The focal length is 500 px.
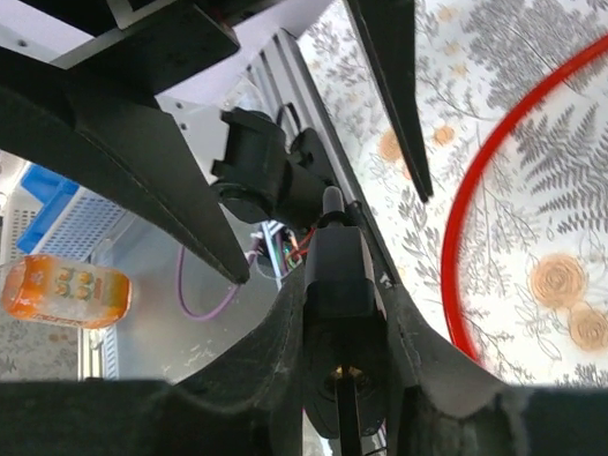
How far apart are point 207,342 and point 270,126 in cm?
29.1

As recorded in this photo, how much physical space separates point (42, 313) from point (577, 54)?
0.703 metres

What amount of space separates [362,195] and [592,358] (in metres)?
0.262

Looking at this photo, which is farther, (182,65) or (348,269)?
(182,65)

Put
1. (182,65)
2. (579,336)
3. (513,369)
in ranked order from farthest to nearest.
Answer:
(513,369) → (579,336) → (182,65)

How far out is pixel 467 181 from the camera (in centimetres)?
41.2

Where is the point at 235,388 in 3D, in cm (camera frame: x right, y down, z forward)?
(-1.0, 2.4, 7.5)

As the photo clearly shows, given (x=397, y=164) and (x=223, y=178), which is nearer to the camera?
(x=223, y=178)

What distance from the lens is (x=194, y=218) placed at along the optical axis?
17.7 cm

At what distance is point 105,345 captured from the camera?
0.800 metres

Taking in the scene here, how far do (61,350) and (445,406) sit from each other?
2.389 m

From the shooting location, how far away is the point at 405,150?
0.160m

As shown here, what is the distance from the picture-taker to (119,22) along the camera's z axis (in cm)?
14.8

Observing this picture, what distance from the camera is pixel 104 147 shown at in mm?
145

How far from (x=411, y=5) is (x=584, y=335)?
284mm

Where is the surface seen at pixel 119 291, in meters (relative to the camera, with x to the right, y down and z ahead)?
(-0.271, 0.094, 0.764)

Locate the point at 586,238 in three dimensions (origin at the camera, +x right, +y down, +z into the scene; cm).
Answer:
(20.2, 0.7, 33.7)

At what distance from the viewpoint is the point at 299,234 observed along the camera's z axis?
0.542m

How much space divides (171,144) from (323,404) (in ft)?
0.348

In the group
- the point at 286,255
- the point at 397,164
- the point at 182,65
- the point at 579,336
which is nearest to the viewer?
the point at 182,65

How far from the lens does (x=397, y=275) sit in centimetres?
44.6

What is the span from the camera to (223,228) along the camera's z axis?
0.639 feet
